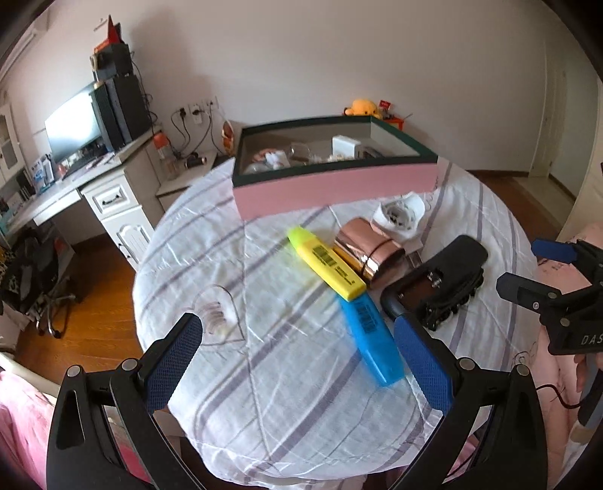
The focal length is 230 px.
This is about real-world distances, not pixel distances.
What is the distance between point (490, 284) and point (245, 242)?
271mm

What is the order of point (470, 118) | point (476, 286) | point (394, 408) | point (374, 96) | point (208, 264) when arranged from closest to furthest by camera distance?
point (394, 408) → point (476, 286) → point (208, 264) → point (374, 96) → point (470, 118)

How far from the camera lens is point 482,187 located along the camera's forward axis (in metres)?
0.298

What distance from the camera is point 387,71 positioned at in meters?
1.064

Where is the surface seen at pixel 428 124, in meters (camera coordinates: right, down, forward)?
(0.987, -0.918, 1.339)

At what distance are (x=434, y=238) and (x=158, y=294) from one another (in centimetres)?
30.8

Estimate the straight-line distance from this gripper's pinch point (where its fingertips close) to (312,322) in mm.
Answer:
56

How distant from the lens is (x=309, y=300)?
0.637 feet

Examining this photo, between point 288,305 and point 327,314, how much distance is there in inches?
1.32

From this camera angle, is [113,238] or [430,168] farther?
[113,238]

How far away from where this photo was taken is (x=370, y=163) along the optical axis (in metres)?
0.261

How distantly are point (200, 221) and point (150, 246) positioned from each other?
0.080 metres

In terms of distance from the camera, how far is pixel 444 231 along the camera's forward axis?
235 mm

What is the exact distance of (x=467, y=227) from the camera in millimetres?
234

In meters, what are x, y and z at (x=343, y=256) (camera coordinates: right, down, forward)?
(0.042, 0.008, 0.203)

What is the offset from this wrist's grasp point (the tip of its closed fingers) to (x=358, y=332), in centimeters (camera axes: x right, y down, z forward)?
(4.5, 2.6, 2.6)

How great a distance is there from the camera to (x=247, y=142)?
1.398ft

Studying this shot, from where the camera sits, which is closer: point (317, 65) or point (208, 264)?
point (208, 264)

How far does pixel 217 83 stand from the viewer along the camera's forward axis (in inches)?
39.44

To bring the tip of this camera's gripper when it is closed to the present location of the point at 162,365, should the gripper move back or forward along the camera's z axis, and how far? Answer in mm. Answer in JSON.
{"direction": "back", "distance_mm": 64}

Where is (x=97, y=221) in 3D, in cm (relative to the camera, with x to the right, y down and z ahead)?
(-164.9, -22.3, 139.7)

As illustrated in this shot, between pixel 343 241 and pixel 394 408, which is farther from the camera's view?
pixel 343 241

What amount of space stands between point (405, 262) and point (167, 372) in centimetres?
21.4

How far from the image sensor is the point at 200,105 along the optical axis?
3.503 feet

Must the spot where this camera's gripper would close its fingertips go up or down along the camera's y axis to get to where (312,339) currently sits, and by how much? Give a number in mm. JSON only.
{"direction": "down", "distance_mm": 35}

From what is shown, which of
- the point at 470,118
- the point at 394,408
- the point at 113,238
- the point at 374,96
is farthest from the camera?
the point at 470,118

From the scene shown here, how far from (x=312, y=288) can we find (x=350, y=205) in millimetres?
136
